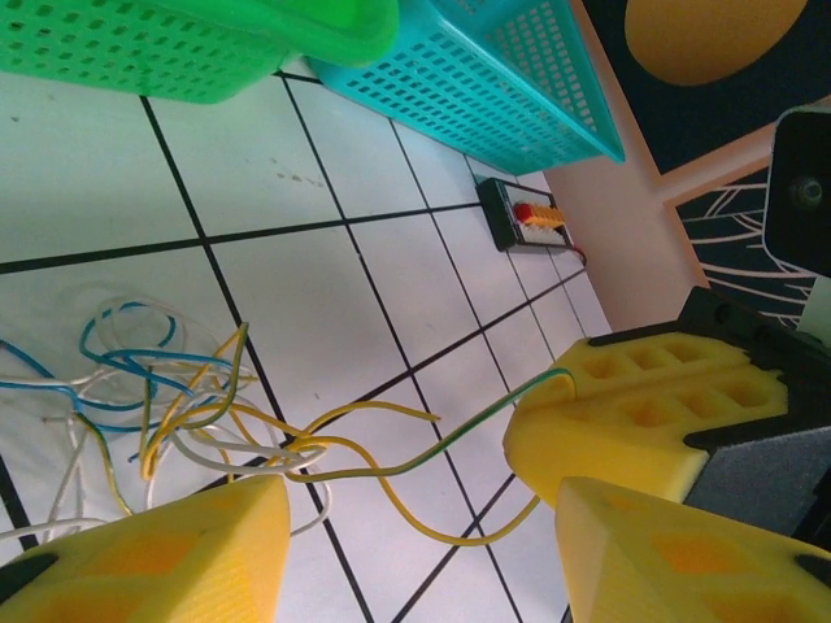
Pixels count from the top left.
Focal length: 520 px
Question: How far is the light blue basket at pixel (491, 77) from where the picture was taken? Round it.
Answer: roughly 34 centimetres

Question: Along the gripper's axis, how far is the green basket at pixel (195, 51) ahead of the jaws? Round it.
Answer: roughly 15 centimetres

Question: The light blue basket at pixel (491, 77) - right of the hand or not? Reply YES or NO.
Answer: YES

